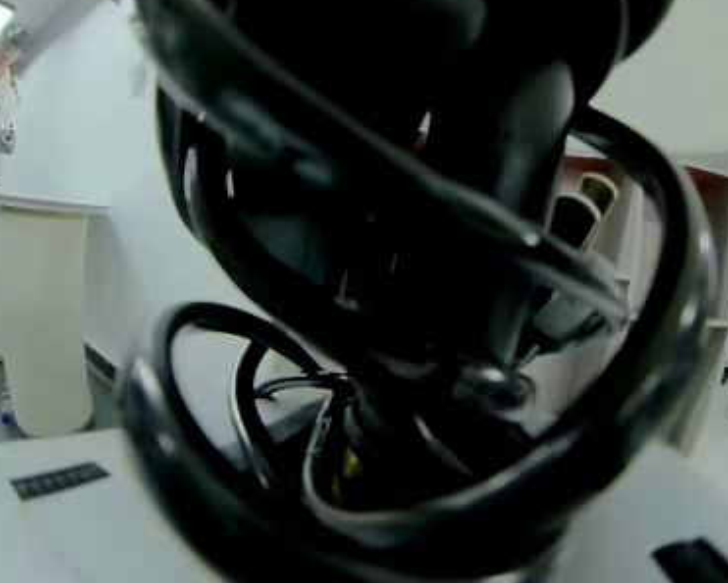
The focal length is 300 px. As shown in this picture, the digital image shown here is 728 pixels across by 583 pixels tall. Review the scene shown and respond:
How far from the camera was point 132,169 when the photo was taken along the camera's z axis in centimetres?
88.0

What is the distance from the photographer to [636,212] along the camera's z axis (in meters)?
0.364

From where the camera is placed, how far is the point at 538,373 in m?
0.568

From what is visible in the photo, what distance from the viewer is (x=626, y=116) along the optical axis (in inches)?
17.29

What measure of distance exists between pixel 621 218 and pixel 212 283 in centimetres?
97.3

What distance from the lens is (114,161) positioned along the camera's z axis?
91.1 cm

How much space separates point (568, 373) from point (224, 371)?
0.877 metres

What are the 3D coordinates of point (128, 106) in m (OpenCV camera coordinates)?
(-0.974, -0.703, 0.863)

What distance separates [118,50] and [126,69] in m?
0.176

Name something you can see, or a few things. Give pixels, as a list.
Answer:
- black cord (473, 203)

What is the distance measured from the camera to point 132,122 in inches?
33.93

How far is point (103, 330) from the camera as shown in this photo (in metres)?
1.039

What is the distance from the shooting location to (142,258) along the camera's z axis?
35.44 inches

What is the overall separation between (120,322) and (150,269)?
0.313m

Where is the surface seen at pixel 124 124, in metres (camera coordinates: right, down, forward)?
(-0.981, -0.627, 0.877)
